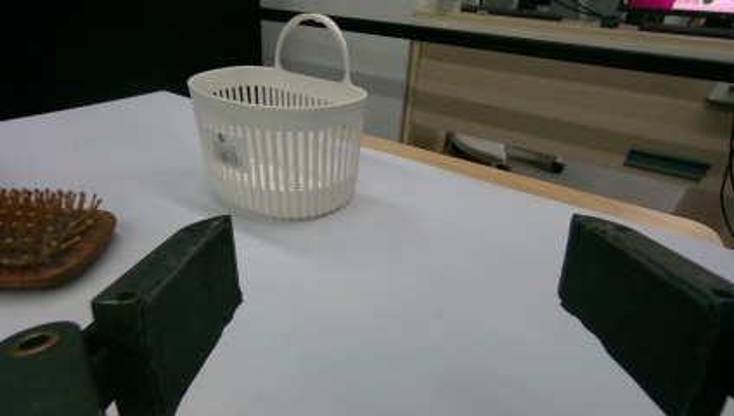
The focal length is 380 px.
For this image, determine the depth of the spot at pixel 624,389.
Close to 7.9 inches.
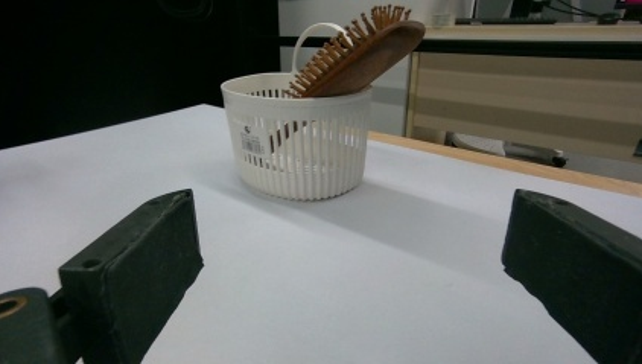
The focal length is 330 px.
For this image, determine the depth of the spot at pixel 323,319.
Close to 7.6 inches.
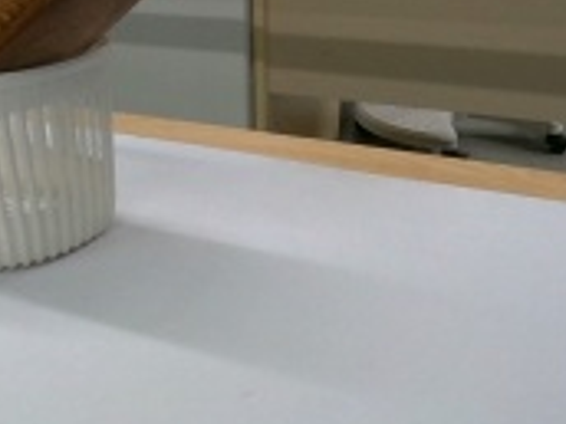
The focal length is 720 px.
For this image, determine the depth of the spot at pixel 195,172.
Close to 18.0 inches.
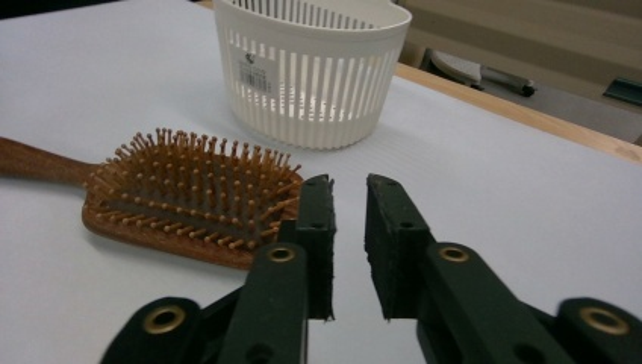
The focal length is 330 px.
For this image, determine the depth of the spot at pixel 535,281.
Close to 7.9 inches.
